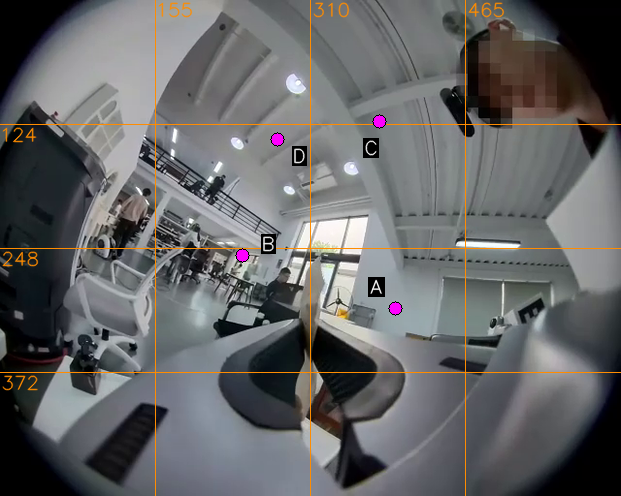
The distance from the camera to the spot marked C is 3.5 feet.
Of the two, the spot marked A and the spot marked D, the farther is the spot marked D.
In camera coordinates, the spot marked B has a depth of 21.8 feet.
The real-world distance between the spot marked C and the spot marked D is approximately 16.7 feet.
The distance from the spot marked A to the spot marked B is 21.0 feet.
